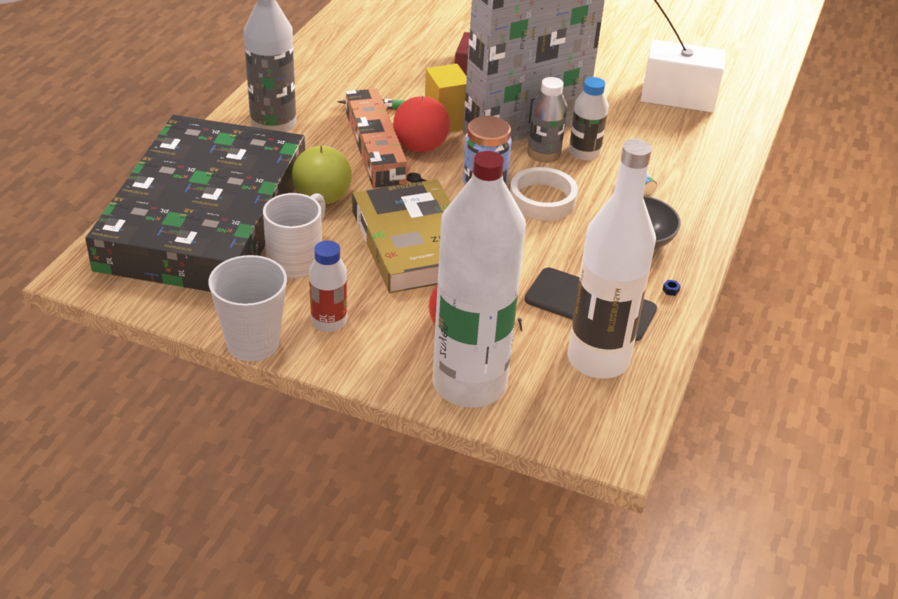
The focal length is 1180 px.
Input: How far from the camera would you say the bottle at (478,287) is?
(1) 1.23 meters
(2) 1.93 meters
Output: 1
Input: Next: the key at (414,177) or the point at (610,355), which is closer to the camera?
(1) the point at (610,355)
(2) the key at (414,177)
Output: 1
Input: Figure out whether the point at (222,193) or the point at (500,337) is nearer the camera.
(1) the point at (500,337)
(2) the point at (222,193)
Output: 1
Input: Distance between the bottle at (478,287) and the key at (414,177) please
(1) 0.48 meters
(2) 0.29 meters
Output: 1
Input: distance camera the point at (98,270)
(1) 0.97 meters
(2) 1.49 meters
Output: 2
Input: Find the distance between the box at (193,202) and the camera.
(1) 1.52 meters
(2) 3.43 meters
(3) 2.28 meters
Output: 1
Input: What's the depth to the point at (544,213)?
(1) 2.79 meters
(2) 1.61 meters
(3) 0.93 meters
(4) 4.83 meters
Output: 2
